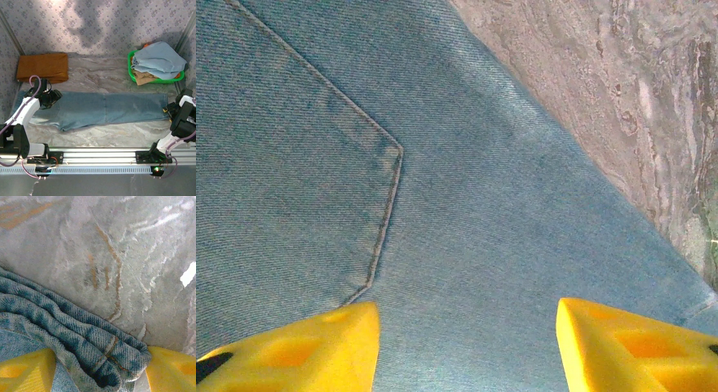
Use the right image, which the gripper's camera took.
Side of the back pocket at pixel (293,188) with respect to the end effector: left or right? left
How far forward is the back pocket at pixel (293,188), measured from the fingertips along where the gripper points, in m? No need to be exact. approx. 0.05 m
